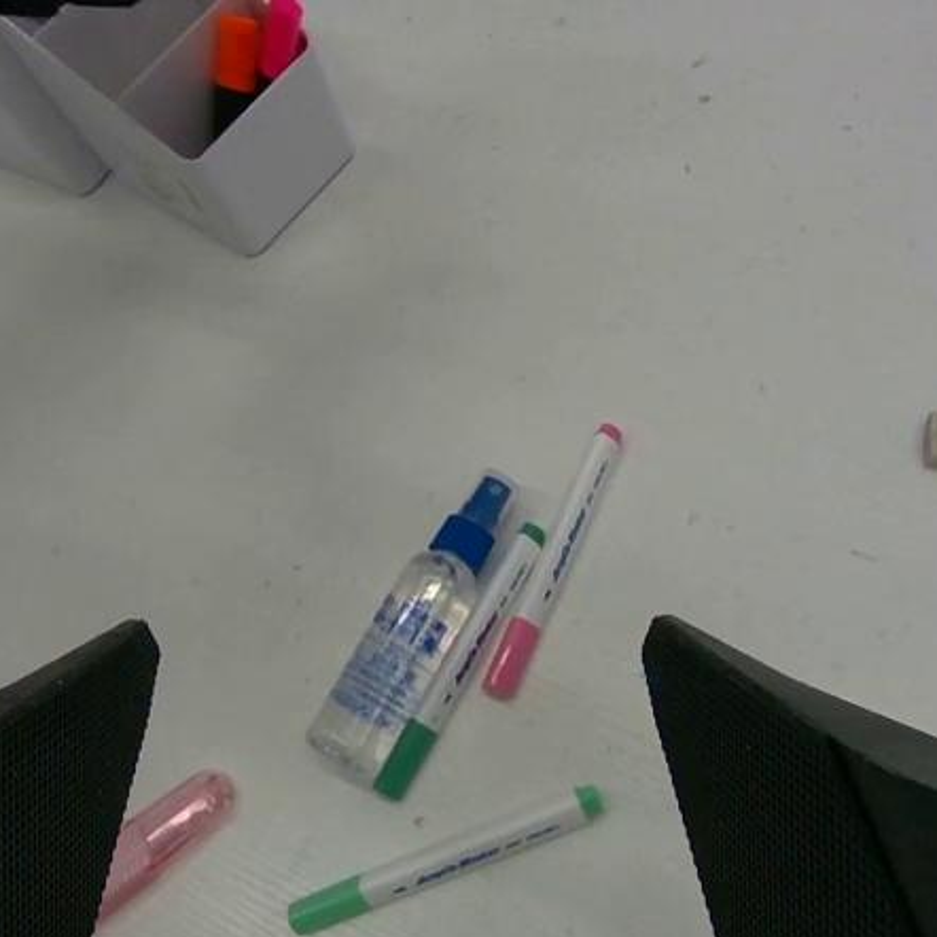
Fingertips: closer than 0.26m to the pink-tipped marker seen at column 524, row 630?
=> yep
Would a 0.06m advance of the TCP along its approach vector fall short of the pink highlighter seen at column 166, row 827?
=> nope
is the orange-capped highlighter seen at column 236, row 32 left of the jaws
=> yep
Would a move to the left bring the gripper in line with the pink highlighter seen at column 166, row 827?
=> yep
find the forward offset of the orange-capped highlighter seen at column 236, row 32 from the fingertips along the gripper's axis
Answer in meters.
=> approx. 0.367m
